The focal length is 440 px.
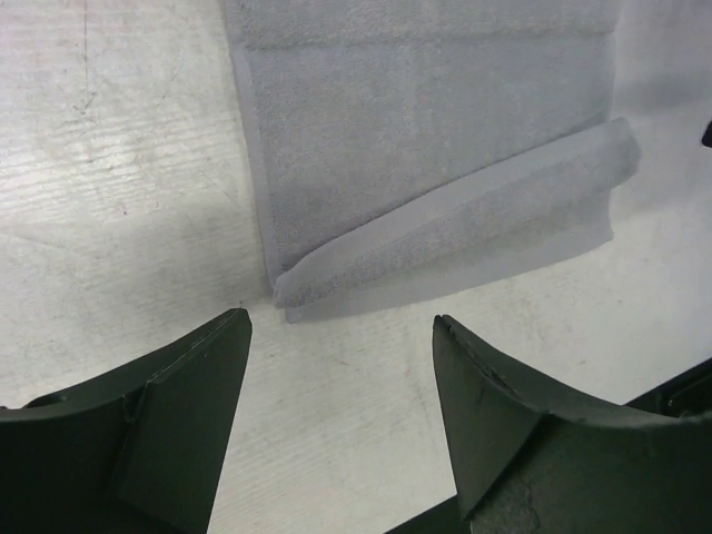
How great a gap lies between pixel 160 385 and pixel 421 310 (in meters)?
0.209

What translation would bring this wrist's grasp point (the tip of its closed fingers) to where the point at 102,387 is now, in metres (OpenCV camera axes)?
(-0.042, 0.005, -0.068)

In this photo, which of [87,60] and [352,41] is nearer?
[87,60]

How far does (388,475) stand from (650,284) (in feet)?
0.868

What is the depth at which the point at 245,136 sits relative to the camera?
22.1 cm

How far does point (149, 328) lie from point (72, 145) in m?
0.092

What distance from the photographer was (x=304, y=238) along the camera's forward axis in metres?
0.241

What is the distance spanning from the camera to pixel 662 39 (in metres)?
0.320

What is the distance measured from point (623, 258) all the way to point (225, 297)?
0.993 ft

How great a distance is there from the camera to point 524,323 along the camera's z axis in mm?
312

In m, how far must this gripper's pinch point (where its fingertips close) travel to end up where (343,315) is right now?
0.108

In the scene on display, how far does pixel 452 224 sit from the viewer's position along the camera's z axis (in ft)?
0.901

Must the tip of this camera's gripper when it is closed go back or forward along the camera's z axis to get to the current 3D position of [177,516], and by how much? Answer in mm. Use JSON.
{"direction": "back", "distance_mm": 56}

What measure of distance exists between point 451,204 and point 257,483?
203 millimetres

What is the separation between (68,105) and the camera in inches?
7.53

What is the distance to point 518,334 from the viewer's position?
1.024 feet

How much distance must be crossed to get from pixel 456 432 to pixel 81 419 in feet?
0.286

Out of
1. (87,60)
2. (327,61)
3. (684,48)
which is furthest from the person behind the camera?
(684,48)

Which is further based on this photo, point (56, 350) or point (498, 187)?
point (498, 187)

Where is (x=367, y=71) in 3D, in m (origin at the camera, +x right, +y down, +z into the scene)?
(0.008, -0.110, 0.240)

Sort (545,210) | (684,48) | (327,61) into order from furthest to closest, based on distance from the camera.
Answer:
(684,48) > (545,210) > (327,61)

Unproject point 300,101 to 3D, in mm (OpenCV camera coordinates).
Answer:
(-28, -89, 229)

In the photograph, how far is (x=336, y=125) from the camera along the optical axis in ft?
0.781

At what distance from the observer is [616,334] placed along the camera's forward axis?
35.3 cm

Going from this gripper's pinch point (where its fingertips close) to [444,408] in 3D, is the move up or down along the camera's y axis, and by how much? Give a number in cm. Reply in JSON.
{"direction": "down", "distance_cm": 2.3}

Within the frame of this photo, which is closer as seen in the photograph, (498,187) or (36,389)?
(36,389)

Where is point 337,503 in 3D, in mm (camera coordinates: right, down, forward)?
(-10, 147, 276)
